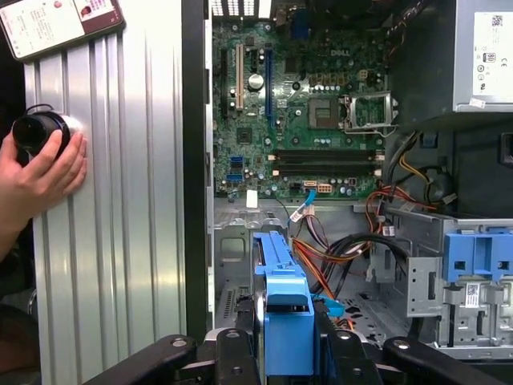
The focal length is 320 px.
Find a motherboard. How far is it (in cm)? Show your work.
Pixel: (301, 102)
Edges: (301, 196), (303, 36)
Size in pixels = √((303 - 301)² + (196 - 36)²) = 160 px
Actual size ≈ 22.1 cm
Distance from the camera = focal length × actual size / size in pixels = 320 × 22.1 / 160 = 44.2 cm
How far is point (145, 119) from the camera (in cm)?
45.4
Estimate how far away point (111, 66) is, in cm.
44.9
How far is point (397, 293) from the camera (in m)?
0.408
